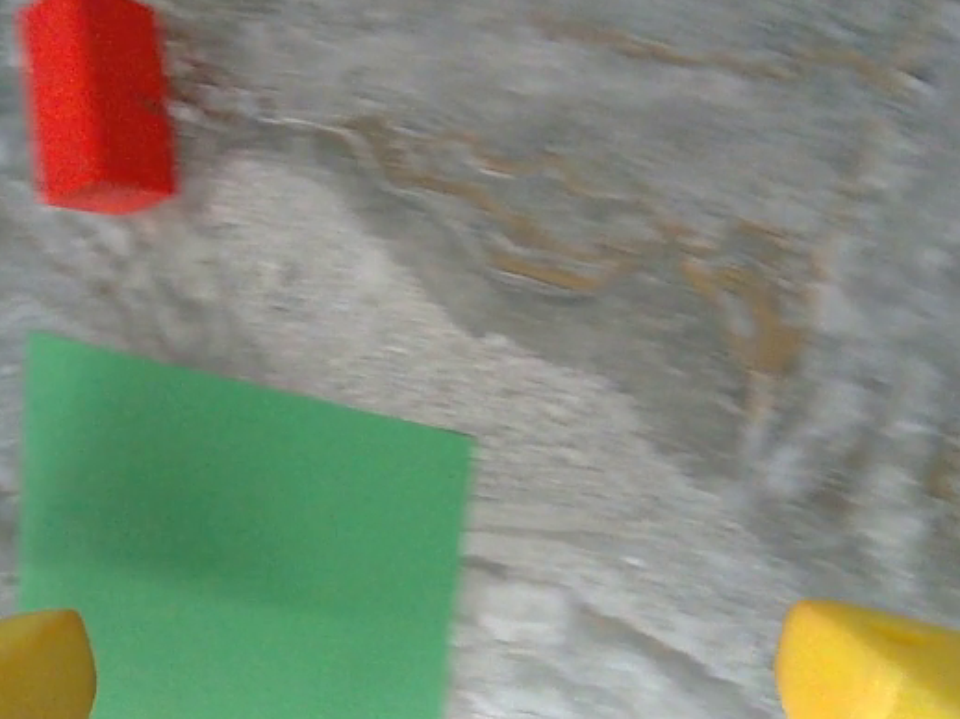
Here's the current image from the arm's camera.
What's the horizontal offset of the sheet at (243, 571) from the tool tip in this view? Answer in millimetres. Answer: 57 mm to the left
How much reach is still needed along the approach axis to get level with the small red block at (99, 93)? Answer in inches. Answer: 6 in
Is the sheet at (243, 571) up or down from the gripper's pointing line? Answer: down
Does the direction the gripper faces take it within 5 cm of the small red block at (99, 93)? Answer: no
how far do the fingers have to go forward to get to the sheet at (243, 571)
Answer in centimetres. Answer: 10 cm
